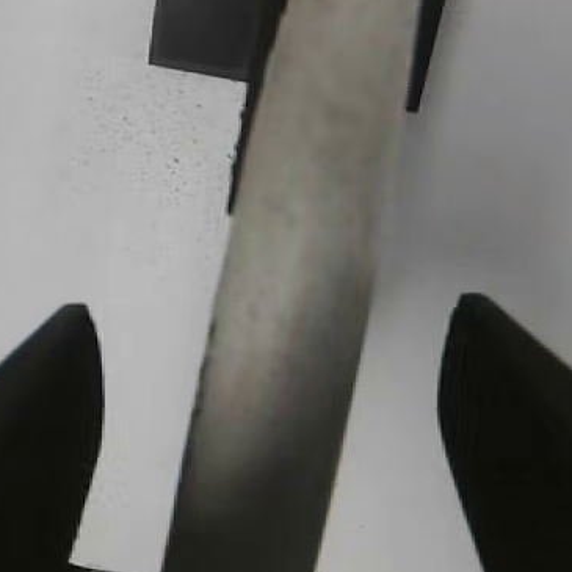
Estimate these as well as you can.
Q1. Determine whether the knife handle located at (304,234) is within 7 cm of the end-effector fingertips.
A1. yes

